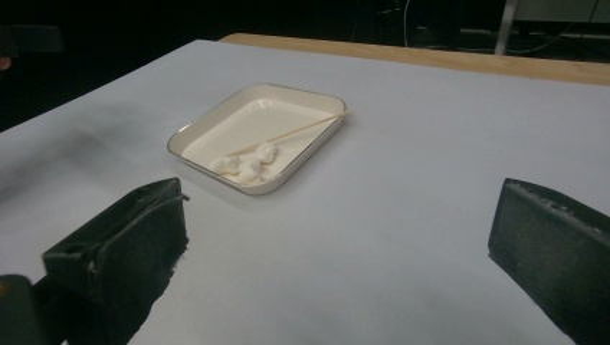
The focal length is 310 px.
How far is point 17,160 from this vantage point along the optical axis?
0.392m

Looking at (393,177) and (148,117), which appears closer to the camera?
(393,177)

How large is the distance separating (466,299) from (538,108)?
0.216 meters

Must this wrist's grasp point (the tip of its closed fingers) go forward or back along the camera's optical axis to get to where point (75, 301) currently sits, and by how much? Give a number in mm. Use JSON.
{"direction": "back", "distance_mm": 56}

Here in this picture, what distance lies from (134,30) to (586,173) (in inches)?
47.85

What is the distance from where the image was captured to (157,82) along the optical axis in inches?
20.07

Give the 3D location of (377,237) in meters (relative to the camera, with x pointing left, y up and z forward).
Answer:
(-0.051, -0.045, 0.216)

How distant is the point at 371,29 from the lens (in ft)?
5.120

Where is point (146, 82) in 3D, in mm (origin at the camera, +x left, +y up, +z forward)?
(264, 150, 519)

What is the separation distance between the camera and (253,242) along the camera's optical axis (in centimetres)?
23.2

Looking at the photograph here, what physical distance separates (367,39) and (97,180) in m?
1.540

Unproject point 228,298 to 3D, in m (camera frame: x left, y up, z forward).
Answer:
(0.049, -0.082, 0.202)

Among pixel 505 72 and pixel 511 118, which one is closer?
pixel 511 118

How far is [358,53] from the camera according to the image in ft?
1.660

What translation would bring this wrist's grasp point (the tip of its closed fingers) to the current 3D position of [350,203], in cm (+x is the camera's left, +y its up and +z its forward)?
(-2.7, -1.8, 13.2)

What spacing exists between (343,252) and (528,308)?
0.349 ft

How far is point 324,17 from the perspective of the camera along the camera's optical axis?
59.73 inches

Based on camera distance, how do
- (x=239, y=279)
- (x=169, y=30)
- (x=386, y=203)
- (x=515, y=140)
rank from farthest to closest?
(x=169, y=30), (x=515, y=140), (x=386, y=203), (x=239, y=279)

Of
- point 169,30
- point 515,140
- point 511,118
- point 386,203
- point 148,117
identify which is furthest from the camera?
point 169,30

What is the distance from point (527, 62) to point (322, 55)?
10.67 inches

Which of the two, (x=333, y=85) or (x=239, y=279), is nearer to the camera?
(x=239, y=279)

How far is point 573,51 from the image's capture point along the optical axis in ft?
4.963

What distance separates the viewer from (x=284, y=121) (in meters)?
0.349

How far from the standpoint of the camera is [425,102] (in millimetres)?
330

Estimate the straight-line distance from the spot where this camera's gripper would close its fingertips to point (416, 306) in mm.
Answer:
111

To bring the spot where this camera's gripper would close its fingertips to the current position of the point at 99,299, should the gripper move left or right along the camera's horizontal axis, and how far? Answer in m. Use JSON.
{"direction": "left", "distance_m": 0.046}

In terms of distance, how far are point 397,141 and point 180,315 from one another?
22.4 centimetres
